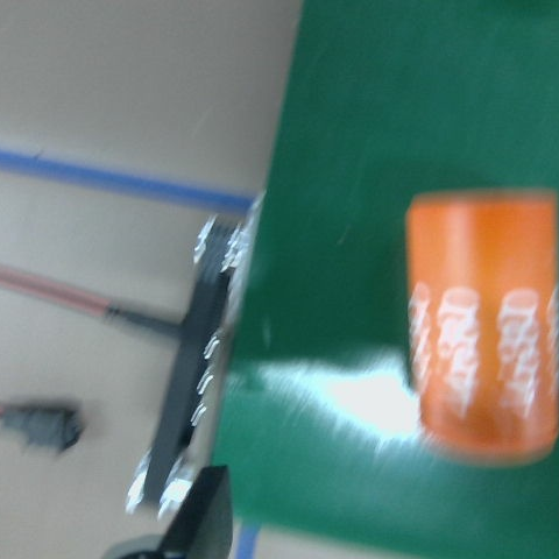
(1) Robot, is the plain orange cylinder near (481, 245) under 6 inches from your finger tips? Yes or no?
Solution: Yes.
